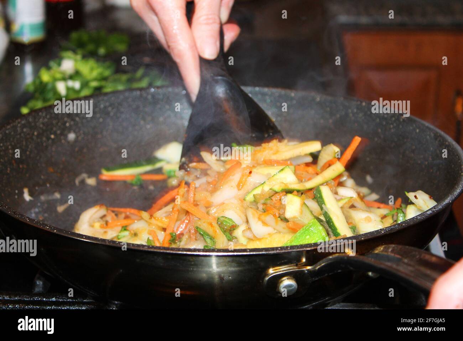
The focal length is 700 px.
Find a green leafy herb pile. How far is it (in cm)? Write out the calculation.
Location: (86, 71)
Endpoints: (26, 86), (155, 71)
Size in the image = √((155 − 26)² + (86 − 71)²) = 130 px
Actual size ≈ 12.8 cm
Depth = focal length × actual size / size in the image = 700 × 12.8 / 130 = 68.9 cm
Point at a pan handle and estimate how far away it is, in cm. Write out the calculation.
Location: (372, 263)
Endpoints: (265, 278), (452, 261)
Size in the image = √((452 − 265)² + (278 − 261)²) = 188 px
Actual size ≈ 9.1 cm
Depth = focal length × actual size / size in the image = 700 × 9.1 / 188 = 33.9 cm
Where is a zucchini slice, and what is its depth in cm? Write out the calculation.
Location: (312, 182)
Endpoints: (272, 190), (344, 169)
Size in the image = √((344 − 272)² + (190 − 169)²) = 75 px
Actual size ≈ 4.8 cm
Depth = focal length × actual size / size in the image = 700 × 4.8 / 75 = 44.8 cm
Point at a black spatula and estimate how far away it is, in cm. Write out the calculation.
Location: (223, 113)
Endpoints: (222, 31), (223, 145)
Size in the image = √((223 − 222)² + (145 − 31)²) = 114 px
Actual size ≈ 8.2 cm
Depth = focal length × actual size / size in the image = 700 × 8.2 / 114 = 50.4 cm
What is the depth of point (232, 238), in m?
0.427
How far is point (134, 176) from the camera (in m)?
0.538
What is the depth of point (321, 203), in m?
0.432
